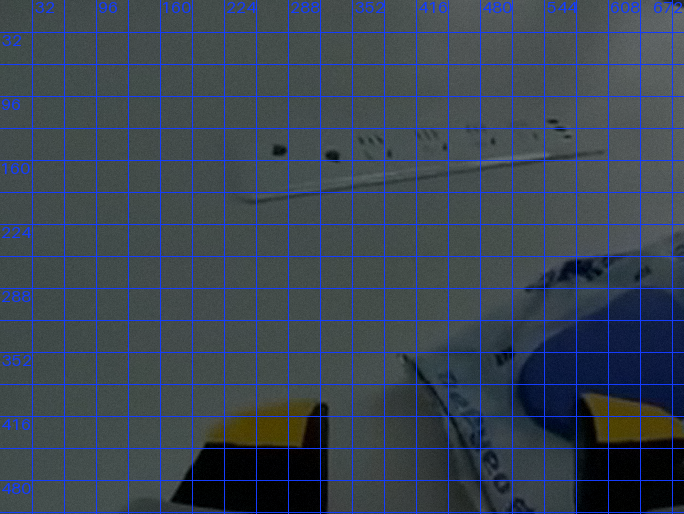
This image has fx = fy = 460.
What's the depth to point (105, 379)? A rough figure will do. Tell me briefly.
I'd say 175 millimeters.
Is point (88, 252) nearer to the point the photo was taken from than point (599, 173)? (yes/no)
yes
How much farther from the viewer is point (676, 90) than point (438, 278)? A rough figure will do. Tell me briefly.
Just about 239 millimeters.
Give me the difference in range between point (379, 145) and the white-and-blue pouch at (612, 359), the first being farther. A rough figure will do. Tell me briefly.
102 millimeters farther.
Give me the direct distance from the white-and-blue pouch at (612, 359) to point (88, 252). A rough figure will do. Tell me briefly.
My estimate is 262 millimeters.
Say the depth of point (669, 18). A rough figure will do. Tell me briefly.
The depth is 795 millimeters.
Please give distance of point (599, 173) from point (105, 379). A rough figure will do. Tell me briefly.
Roughly 349 millimeters in a straight line.
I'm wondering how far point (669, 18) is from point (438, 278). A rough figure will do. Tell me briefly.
They're about 1090 millimeters apart.
